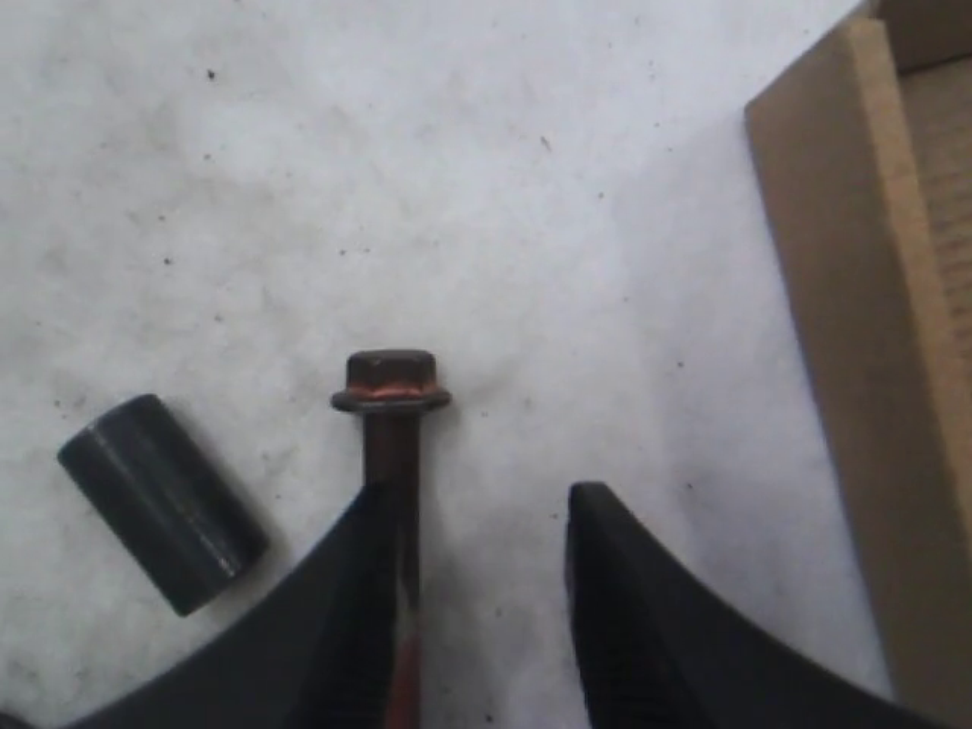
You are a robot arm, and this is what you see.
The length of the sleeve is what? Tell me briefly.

I'd put the sleeve at 34 millimetres.

